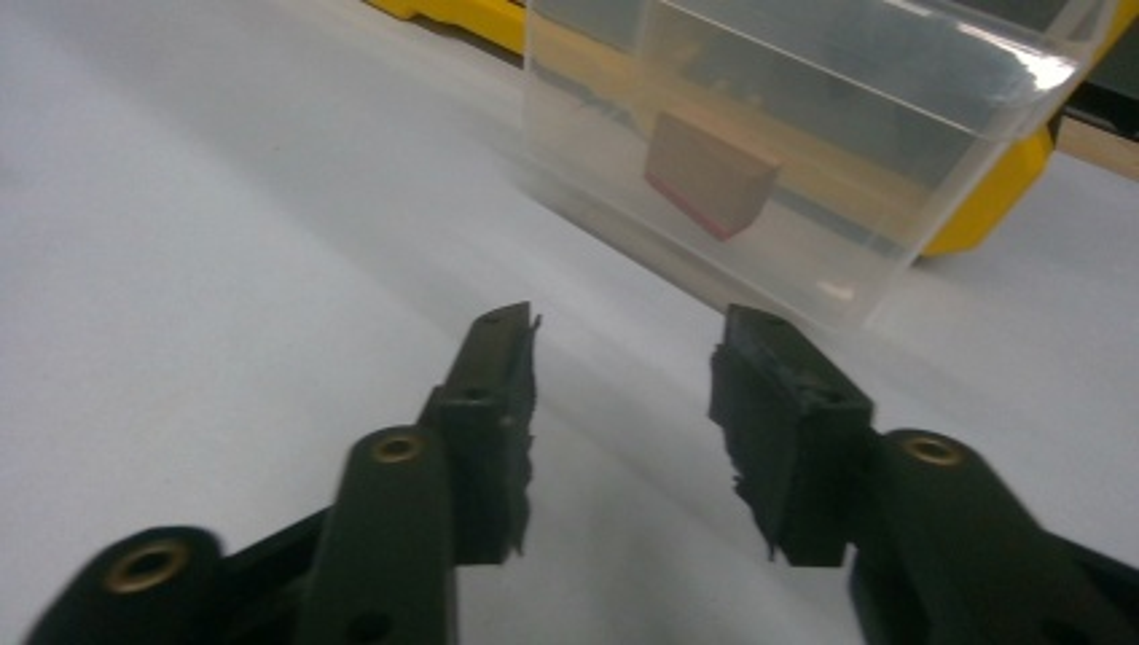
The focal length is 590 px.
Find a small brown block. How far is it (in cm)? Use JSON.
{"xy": [710, 167], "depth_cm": 14.6}
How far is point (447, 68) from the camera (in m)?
0.265
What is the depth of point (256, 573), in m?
0.062
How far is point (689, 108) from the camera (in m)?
0.139
